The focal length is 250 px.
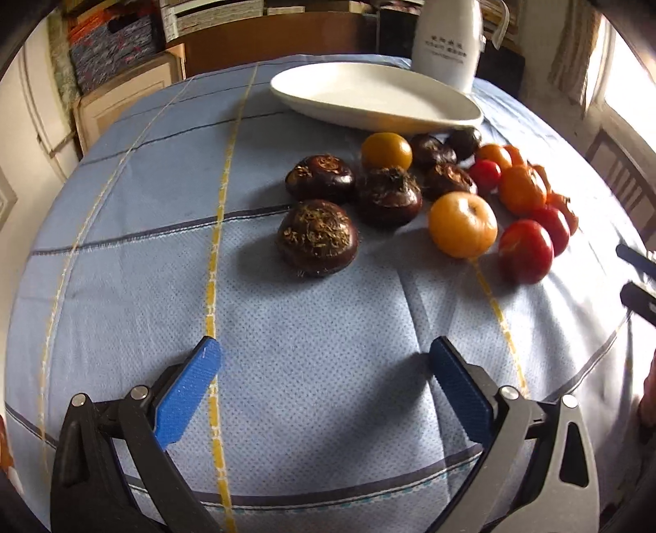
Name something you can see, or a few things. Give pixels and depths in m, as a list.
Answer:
- dark bulb [316, 238]: 0.121 m

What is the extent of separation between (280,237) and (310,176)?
1.88 inches

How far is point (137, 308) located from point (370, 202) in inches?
6.05

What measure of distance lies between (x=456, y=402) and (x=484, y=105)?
0.53 meters

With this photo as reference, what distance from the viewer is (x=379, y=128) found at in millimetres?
187

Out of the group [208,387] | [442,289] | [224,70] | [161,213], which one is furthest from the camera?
[224,70]

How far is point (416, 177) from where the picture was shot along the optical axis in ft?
0.60

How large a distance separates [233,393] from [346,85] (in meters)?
0.39

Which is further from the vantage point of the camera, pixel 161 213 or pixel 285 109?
pixel 285 109

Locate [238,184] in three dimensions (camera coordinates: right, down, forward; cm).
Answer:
(-6.6, -6.5, 17.6)

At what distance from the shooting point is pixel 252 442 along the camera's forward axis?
0.09 meters

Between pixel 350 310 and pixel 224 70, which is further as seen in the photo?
pixel 224 70

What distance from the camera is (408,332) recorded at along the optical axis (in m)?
0.12

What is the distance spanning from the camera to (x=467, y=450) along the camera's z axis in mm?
80

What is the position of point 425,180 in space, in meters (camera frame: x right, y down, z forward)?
(0.075, -0.066, 0.168)

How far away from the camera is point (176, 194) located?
17.4cm

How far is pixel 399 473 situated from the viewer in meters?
0.08

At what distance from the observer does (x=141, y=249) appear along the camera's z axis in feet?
0.47
